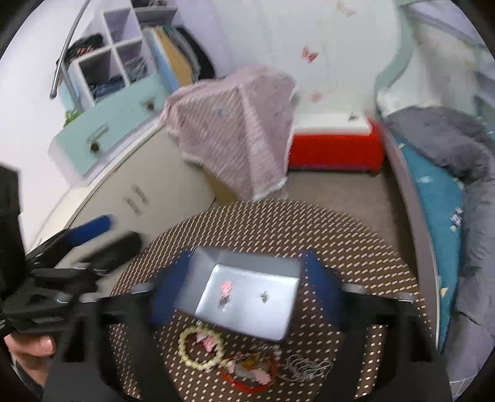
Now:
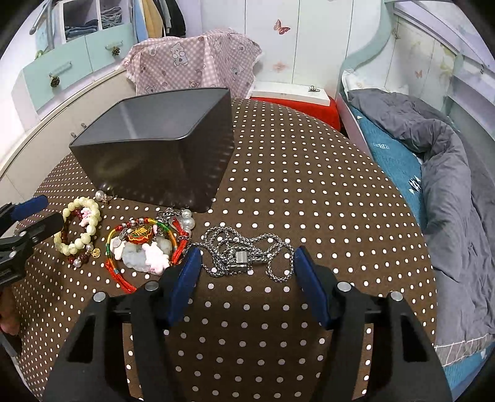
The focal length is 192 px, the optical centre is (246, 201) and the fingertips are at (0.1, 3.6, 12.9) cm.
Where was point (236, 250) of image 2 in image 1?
[307, 372]
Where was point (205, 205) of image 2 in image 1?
[287, 336]
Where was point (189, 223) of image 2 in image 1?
[279, 354]
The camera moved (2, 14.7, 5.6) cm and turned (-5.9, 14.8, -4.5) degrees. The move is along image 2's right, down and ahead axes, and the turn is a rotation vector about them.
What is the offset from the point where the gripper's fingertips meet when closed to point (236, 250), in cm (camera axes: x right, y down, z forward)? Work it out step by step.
In image 1: (307, 372)
Lens distortion: too large to triangulate
Estimated depth ~ 12.7 cm
Right of the camera = (x - centre x) * depth / focal length = (236 - 246) * 12.7 / 192 = -0.7 cm
Down from the camera = (y - centre y) * depth / focal length = (250 - 201) * 12.7 / 192 = 3.2 cm
Offset = (right, down, depth) - fingertips = (-0.7, 3.2, 12.7) - (0.1, 3.6, 12.9) = (-0.8, -0.4, -0.2) cm
Between the fingers? yes
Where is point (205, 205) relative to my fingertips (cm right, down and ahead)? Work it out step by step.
In image 1: (287, 336)
Lens distortion: too large to triangulate
Estimated depth ~ 14.6 cm
Right of the camera = (x - centre x) * depth / focal length = (205 - 246) * 14.6 / 192 = -3.1 cm
Down from the camera = (y - centre y) * depth / focal length = (205 - 201) * 14.6 / 192 = 0.3 cm
Offset = (right, down, depth) - fingertips = (-3.1, 0.3, 14.6) - (0.1, 3.6, 12.9) = (-3.2, -3.3, 1.7) cm
Between the fingers? no
